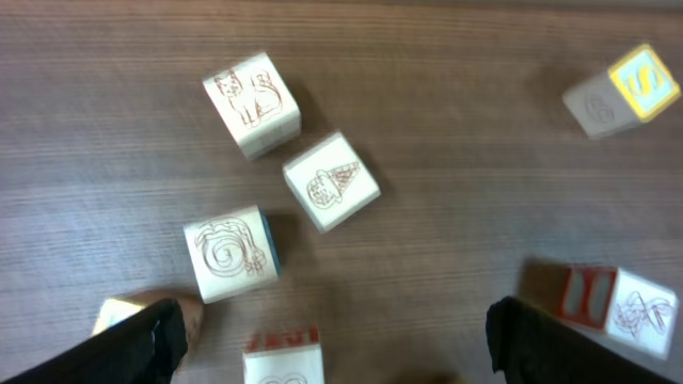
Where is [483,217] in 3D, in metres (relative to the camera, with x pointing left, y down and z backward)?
(-0.075, 0.013, -0.182)

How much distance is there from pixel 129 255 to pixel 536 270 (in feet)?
0.665

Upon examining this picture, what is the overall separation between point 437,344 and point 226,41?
0.615ft

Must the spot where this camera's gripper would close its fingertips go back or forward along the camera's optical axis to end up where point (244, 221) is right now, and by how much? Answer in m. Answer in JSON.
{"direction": "forward", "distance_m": 0.043}

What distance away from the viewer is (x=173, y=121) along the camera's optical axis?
17.0 cm

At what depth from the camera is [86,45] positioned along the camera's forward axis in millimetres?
171

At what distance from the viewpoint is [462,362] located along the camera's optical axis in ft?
0.558

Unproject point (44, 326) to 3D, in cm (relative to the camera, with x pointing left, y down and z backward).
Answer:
(13.2, 6.0, -15.2)

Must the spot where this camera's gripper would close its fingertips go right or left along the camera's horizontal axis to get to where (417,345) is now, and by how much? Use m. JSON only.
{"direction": "right", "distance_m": 0.038}

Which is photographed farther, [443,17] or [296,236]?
[443,17]

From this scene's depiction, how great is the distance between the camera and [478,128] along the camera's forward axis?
18.8 cm

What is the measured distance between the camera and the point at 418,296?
0.172 m

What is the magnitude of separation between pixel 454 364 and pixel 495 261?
55mm

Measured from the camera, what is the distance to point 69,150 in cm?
16.3

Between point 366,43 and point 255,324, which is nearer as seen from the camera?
point 255,324

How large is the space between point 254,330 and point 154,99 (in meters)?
0.123

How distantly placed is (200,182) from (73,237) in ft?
0.203

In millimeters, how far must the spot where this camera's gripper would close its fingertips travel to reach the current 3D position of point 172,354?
44

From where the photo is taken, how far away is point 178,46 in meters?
0.176

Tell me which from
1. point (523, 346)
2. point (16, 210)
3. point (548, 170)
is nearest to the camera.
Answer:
point (523, 346)

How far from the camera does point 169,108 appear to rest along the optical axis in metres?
0.171

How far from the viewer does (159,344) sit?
8.3 cm

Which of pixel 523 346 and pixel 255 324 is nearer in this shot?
pixel 523 346

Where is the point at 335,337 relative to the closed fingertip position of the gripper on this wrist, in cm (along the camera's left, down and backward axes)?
(0.2, 3.5, -7.0)

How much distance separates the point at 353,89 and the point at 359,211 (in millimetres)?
65

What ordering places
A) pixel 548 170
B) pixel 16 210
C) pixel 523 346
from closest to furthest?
pixel 523 346
pixel 16 210
pixel 548 170

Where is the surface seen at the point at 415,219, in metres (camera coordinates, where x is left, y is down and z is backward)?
(-0.038, 0.013, -0.177)
